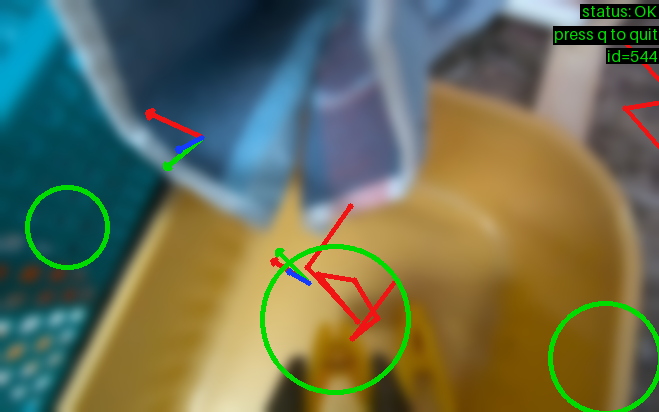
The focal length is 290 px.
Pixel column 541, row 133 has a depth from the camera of 4.1 inches.
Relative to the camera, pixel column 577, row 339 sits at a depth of 3.8 inches.
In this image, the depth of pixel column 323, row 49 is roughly 4.4 inches.
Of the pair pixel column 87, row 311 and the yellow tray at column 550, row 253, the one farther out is pixel column 87, row 311.
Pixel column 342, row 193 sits 4.1 inches from the camera.
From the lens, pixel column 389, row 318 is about 5.8 inches away.
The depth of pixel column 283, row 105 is 4.3 inches.
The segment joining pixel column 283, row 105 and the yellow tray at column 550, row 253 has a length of 4.9 inches.
